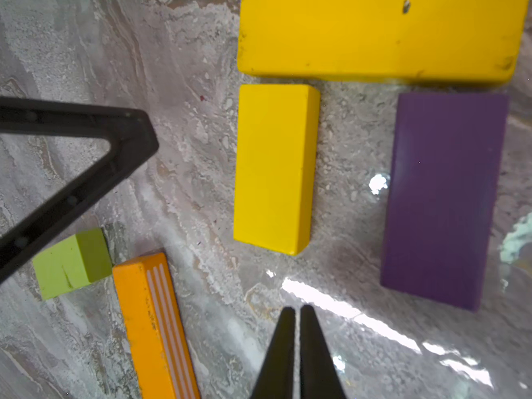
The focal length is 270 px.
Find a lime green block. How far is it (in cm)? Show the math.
Position in the image: (73, 263)
Edges: (63, 239), (80, 287)
Apparent size = sqrt((80 - 63)**2 + (287 - 239)**2) = 51 px
True size ~ 3.0 cm
Distance from the camera = focal length * true size / apparent size = 270 * 3.0 / 51 = 15.9 cm
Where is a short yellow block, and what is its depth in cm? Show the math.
Position in the image: (275, 165)
Edges: (236, 166), (315, 171)
Apparent size = sqrt((315 - 236)**2 + (171 - 166)**2) = 79 px
True size ~ 3.2 cm
Distance from the camera = focal length * true size / apparent size = 270 * 3.2 / 79 = 10.9 cm
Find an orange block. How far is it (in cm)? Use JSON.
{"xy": [154, 333], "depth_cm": 14.2}
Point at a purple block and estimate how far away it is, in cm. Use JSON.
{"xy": [443, 199], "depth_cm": 8.2}
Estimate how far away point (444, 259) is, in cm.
8.3
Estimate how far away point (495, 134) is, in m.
0.075
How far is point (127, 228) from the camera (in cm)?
16.6
